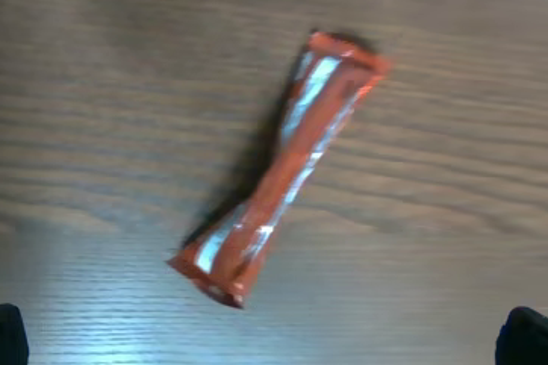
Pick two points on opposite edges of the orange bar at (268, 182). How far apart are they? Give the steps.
Real size ≈ 17.2 cm
Edges: (202, 289), (355, 43)
Size in pixels = √((355 − 202)² + (289 − 43)²) = 290 px
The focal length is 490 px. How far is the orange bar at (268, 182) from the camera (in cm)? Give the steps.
Distance from the camera = focal length × real size / size in pixels = 490 × 17.2 / 290 = 29.1 cm
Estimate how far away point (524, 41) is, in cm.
33.9
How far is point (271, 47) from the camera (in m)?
0.308
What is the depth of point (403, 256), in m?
0.326
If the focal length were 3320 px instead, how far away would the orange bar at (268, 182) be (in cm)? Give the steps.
Distance from the camera = focal length × real size / size in pixels = 3320 × 17.2 / 290 = 196.9 cm
